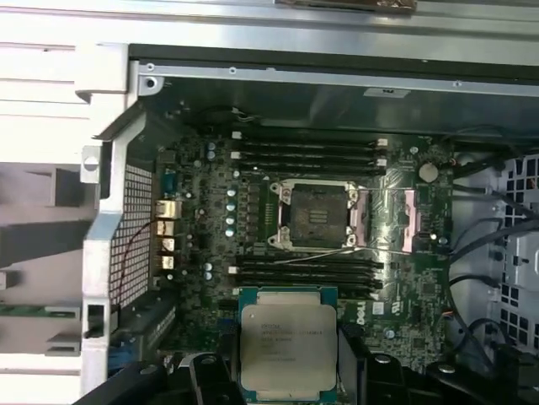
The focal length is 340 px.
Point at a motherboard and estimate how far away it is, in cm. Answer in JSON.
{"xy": [285, 207], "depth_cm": 35.1}
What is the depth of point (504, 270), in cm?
36.2
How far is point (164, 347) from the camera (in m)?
0.294
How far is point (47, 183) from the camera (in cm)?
35.8
